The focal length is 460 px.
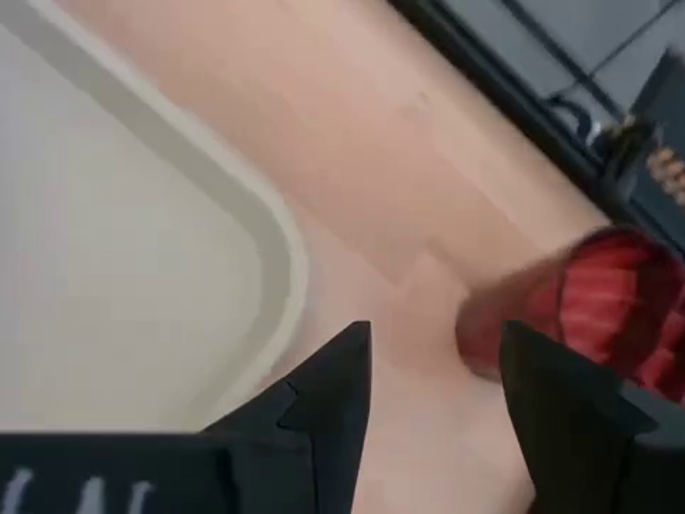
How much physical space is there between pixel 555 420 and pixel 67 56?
283 millimetres

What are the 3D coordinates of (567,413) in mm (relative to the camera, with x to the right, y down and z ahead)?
(36, 25, 69)

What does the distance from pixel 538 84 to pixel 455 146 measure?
80mm

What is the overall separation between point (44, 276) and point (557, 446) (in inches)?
9.61

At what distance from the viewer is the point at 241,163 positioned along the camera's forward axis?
248 millimetres

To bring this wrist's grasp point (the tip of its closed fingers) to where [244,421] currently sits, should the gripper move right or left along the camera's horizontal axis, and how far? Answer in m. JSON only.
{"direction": "left", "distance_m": 0.034}

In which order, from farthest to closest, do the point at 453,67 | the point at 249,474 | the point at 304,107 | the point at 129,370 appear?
the point at 453,67
the point at 304,107
the point at 129,370
the point at 249,474

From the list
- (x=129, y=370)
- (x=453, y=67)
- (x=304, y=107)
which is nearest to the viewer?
(x=129, y=370)

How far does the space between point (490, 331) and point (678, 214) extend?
0.207 meters

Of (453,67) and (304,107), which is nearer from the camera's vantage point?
(304,107)

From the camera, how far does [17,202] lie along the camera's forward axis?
240mm

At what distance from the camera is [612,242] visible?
20.1cm

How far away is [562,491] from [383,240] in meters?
0.220

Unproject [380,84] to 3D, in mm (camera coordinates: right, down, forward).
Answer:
(26, -115, 305)

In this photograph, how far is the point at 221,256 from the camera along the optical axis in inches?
10.19

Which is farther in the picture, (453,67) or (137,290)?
(453,67)

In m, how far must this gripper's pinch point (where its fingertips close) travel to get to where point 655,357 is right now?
0.151

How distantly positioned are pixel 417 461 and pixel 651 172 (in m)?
0.265

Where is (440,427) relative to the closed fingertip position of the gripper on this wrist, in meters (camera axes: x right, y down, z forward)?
(0.038, 0.084, 0.165)

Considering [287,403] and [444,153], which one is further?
[444,153]

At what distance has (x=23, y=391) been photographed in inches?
8.90

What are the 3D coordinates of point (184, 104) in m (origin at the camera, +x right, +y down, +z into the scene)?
(-0.088, -0.086, 0.270)

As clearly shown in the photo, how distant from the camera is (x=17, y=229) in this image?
23.8 cm

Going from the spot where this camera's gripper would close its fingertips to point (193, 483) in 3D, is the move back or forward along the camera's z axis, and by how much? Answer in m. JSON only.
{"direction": "back", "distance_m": 0.071}

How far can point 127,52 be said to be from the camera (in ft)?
0.876

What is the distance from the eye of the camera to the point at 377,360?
0.886ft

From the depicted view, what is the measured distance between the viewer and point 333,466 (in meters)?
0.069
